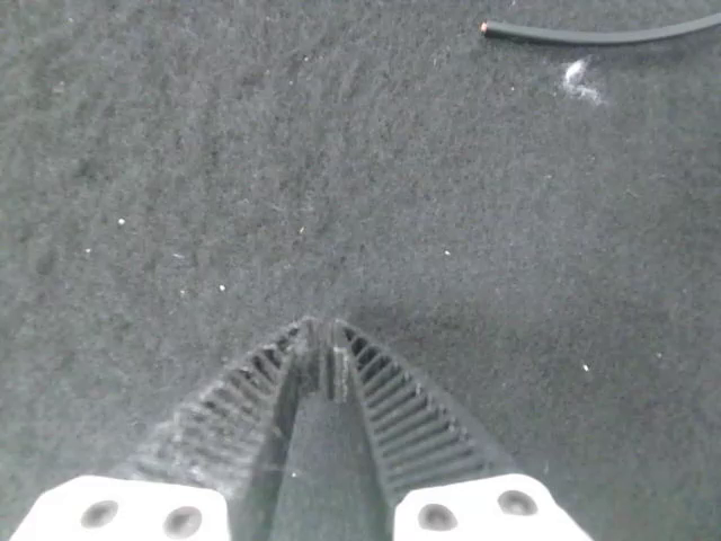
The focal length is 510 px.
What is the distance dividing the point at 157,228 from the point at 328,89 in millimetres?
61

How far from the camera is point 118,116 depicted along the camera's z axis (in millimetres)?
142

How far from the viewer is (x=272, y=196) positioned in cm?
14.1

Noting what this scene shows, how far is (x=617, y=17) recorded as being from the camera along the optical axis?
0.140 metres

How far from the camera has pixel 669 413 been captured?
13.4cm

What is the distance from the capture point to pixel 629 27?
0.459 ft

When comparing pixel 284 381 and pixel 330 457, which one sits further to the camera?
pixel 330 457

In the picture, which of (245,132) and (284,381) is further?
(245,132)

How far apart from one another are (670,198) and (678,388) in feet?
0.164

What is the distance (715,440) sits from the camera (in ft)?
0.437

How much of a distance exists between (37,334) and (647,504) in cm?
16.7

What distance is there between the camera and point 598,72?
0.458 ft

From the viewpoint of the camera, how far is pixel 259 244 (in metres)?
0.140

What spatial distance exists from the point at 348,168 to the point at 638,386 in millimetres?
96

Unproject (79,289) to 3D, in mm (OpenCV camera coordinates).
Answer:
(-75, 7, 140)

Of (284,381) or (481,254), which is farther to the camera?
(481,254)

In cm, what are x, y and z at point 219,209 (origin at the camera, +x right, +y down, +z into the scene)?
(-3.7, -1.5, 14.1)

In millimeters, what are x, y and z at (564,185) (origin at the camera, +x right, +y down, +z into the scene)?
(57, -21, 139)

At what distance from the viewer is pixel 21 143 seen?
14.3 centimetres

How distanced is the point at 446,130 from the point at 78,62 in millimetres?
104

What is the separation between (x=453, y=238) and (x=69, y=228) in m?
0.105
